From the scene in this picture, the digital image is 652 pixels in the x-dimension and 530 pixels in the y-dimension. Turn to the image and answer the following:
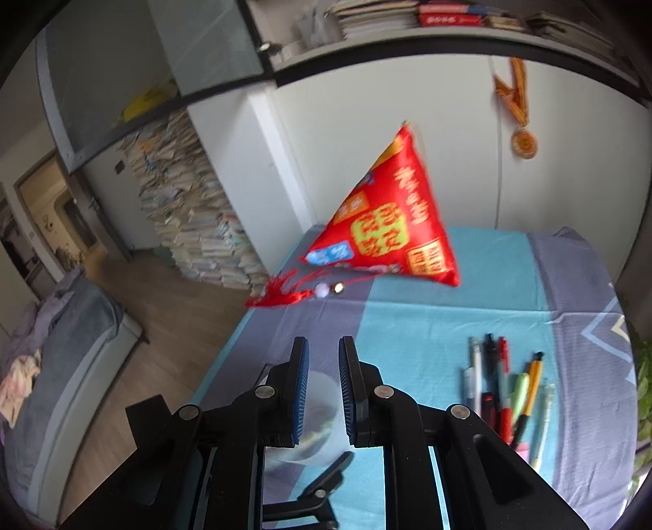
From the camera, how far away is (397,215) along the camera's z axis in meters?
0.272

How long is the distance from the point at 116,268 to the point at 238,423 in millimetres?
3610

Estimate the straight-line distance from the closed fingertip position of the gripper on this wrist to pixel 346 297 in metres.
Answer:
0.220

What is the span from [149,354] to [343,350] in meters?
1.488

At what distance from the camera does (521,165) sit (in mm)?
391

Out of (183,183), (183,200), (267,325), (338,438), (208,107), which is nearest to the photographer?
(338,438)

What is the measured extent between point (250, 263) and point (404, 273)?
2.954 feet

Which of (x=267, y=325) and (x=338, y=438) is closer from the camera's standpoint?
(x=338, y=438)

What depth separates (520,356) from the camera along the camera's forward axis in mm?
205

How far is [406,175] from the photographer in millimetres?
262

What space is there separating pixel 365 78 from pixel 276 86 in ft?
0.785

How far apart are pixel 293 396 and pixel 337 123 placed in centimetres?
59.9

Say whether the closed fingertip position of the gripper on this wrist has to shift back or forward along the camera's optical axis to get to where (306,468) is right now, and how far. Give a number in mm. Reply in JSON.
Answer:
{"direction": "forward", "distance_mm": 66}

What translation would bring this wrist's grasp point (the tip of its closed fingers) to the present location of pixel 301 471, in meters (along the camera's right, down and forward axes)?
(-0.023, 0.153, 0.064)

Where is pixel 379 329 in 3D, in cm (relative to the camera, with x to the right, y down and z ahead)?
(6.7, 6.1, 29.4)

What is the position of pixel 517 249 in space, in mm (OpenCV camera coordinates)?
(304, -46, 307)

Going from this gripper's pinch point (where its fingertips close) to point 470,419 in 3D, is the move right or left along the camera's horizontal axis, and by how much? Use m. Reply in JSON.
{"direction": "right", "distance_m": 0.043}

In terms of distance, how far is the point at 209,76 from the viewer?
34.2 centimetres

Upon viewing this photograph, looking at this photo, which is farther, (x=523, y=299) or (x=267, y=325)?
(x=267, y=325)

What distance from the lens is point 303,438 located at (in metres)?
0.135

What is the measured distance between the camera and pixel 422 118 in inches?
16.96

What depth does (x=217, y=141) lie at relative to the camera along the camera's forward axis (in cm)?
58.9

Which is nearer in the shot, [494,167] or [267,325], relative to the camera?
[267,325]

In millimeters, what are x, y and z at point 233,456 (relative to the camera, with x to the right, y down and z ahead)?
(-23, 45, 49)

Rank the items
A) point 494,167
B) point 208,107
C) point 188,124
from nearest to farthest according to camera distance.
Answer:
point 494,167 → point 208,107 → point 188,124

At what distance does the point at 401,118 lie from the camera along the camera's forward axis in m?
0.448

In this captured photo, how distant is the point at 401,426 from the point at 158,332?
159.1 centimetres
